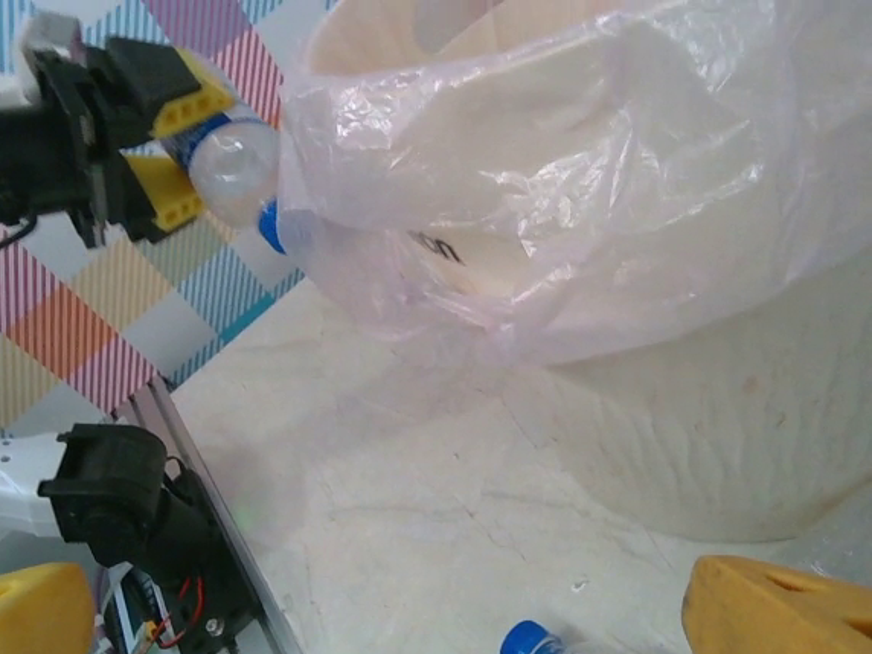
**Question:** Gripper-to-thin plastic liner near column 506, row 200 alignment offset, please. Answer in m.
**Answer:** 0.034 m to the right and 0.041 m up to line up with the thin plastic liner near column 506, row 200.

**Question:** How much lateral travel brings the tool tip in line with the held bottle near column 232, row 162 (m)?
**Answer:** 0.085 m to the left, roughly.

**Question:** So how far away from us is the thin plastic liner near column 506, row 200 in this picture (m)?
**Answer:** Roughly 0.165 m from the viewpoint.

